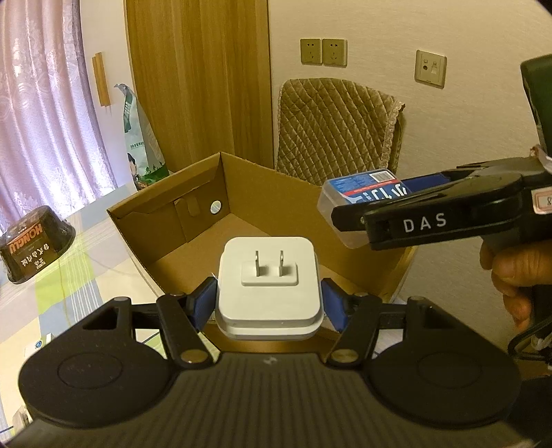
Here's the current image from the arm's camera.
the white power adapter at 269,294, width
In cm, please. 5.4cm
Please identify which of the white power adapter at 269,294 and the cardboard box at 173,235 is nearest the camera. the white power adapter
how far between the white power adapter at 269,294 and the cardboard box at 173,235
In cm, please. 31.9cm
